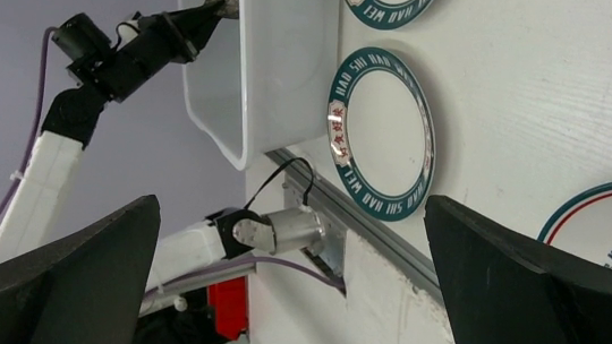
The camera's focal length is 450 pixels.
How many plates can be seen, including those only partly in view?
Three plates
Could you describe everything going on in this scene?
A robot's wrist camera looks over a white surface holding round plates, some with dark green rims and one with a red line near its edge. Beside them is a white plastic container, and a white and black robotic arm with a purple cable reaches over it. Two dark gripper fingers show at the edges of the view, and there is something bright red in the background.
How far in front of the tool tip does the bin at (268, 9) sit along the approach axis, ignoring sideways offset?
~35.5 centimetres
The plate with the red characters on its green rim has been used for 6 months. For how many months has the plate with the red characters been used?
It has been used for 6 months.
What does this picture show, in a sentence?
It shows a robot gripper's view of a white work surface with plates and a white plastic container, with another robotic arm nearby.
